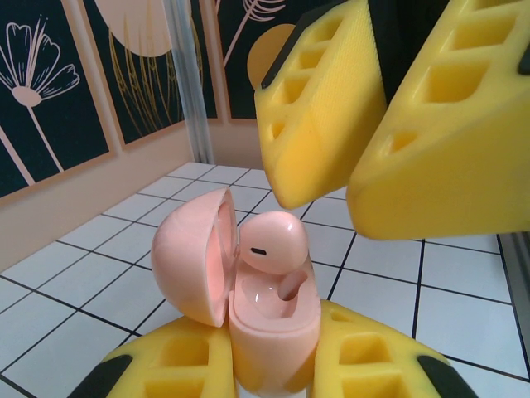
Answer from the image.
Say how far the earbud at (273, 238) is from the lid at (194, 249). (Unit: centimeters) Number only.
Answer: 1.8
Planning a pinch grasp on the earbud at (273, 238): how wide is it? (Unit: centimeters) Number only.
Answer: 1.6
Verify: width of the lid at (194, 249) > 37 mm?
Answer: No
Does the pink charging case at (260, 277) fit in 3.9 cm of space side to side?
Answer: Yes
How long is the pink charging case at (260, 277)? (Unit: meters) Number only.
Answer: 0.046
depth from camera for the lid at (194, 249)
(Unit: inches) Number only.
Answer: 2.7
